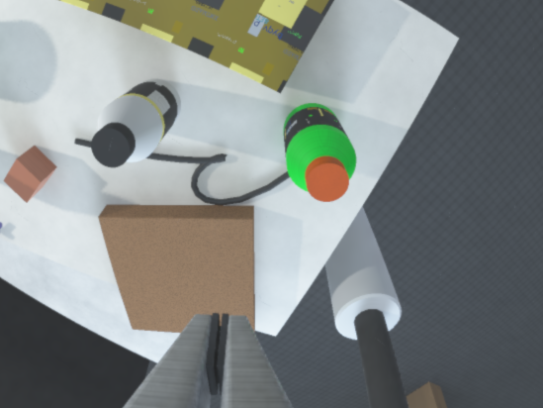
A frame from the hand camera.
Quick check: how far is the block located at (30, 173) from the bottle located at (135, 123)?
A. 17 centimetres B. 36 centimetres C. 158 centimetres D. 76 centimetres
A.
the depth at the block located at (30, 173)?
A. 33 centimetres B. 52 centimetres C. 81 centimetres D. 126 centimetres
A.
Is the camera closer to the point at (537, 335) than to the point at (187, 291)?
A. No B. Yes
A.
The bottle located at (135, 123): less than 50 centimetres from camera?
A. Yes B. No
A.
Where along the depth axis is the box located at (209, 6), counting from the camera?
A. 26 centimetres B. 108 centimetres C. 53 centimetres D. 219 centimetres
A.
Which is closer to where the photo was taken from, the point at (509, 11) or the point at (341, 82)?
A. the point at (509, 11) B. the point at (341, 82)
B.
